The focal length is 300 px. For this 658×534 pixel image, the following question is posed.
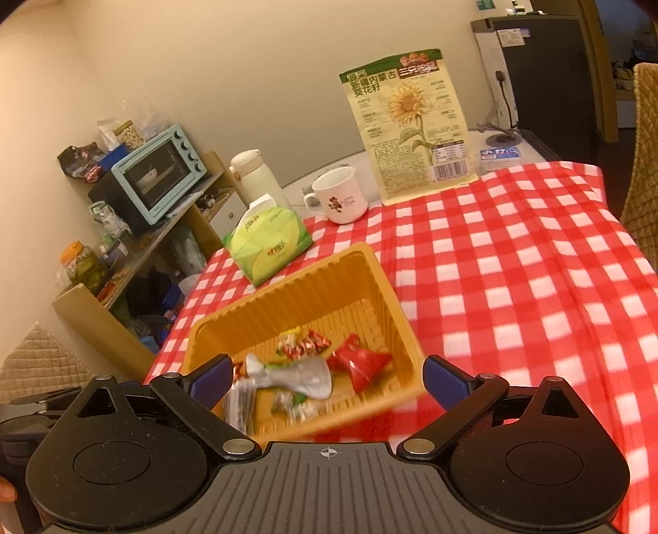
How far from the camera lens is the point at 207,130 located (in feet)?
3.96

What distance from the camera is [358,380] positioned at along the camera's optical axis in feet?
0.96

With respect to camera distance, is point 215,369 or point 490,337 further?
point 490,337

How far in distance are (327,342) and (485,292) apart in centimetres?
19.8

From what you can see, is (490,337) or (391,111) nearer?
(490,337)

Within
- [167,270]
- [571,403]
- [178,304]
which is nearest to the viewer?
[571,403]

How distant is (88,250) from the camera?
89.7 cm

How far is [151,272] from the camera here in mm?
1203

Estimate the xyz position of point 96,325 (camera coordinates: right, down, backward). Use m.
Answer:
(-0.775, 0.141, -0.809)

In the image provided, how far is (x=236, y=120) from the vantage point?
1167 millimetres

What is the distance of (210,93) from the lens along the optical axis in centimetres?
107.5

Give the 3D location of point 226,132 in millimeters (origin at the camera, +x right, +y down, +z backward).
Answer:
(-459, -682, -1213)

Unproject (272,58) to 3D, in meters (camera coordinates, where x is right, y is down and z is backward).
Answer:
(-0.219, -0.881, -0.949)

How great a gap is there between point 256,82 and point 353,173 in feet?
2.89

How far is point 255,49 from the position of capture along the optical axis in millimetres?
924

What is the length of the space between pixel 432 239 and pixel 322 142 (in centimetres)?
94.1

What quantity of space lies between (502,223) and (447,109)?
23.0 cm

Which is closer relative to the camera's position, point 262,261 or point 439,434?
point 439,434

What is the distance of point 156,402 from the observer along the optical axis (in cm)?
7.6

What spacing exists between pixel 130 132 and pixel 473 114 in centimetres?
138.4

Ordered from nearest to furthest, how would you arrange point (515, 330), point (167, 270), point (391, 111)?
point (515, 330) < point (391, 111) < point (167, 270)

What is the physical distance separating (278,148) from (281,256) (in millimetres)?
919

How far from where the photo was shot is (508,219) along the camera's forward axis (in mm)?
390
